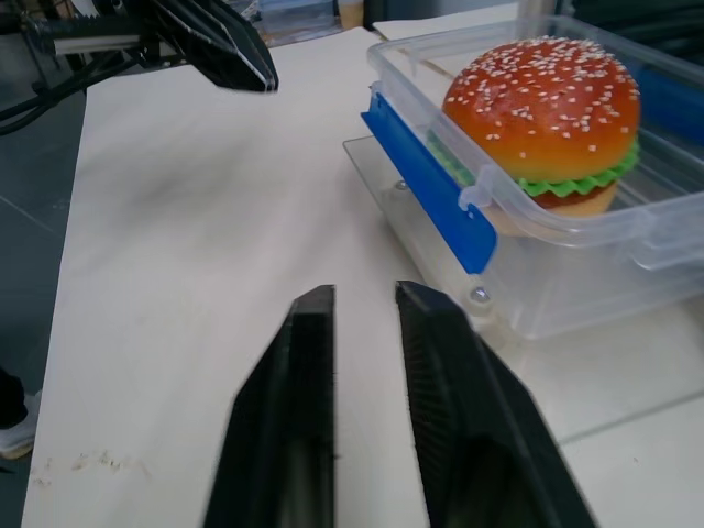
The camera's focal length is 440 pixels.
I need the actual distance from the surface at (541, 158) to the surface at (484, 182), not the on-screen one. Just about 4.7 centimetres.
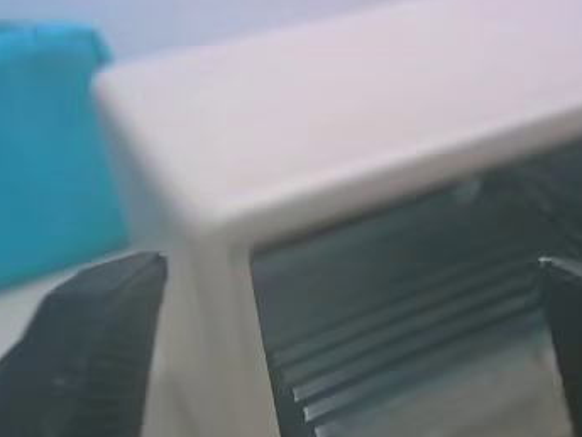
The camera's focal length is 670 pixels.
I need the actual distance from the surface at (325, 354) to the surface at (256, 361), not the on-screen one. Just about 13.8 centimetres.
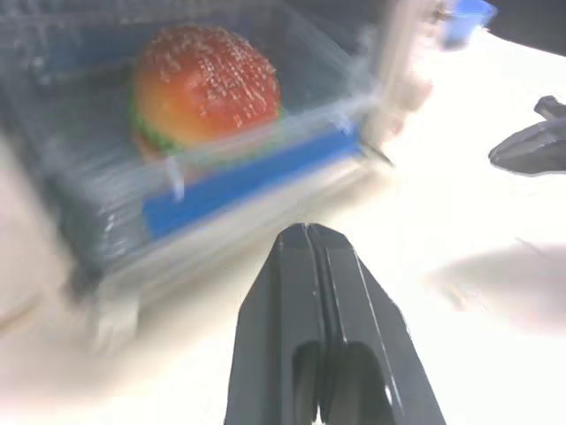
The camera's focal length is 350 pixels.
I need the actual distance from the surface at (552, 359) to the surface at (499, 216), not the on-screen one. Just about 12.2 centimetres.
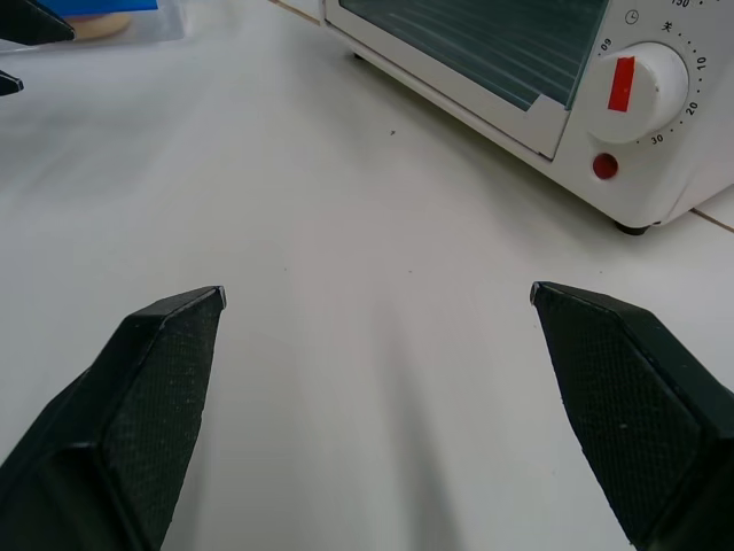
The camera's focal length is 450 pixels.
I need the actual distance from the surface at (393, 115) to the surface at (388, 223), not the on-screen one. Just about 12.8 centimetres.
